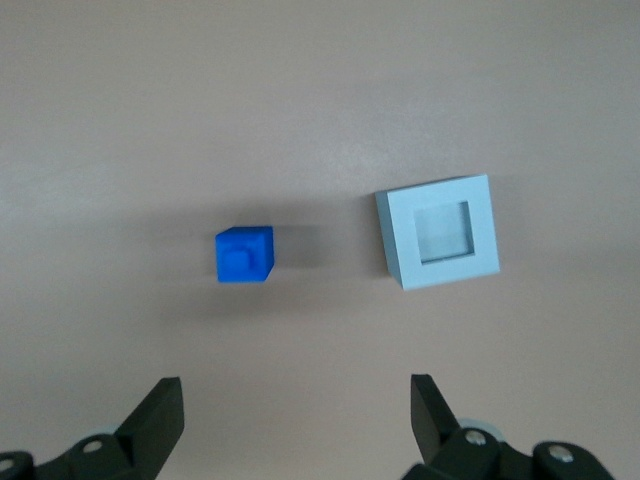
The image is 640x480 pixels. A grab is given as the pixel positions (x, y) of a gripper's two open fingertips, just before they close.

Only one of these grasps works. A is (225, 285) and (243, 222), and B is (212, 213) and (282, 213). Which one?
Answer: A

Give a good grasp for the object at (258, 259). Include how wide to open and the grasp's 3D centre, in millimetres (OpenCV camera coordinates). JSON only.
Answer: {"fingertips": [[213, 256], [280, 253]], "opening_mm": 64, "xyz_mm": [-74, 14, 368]}

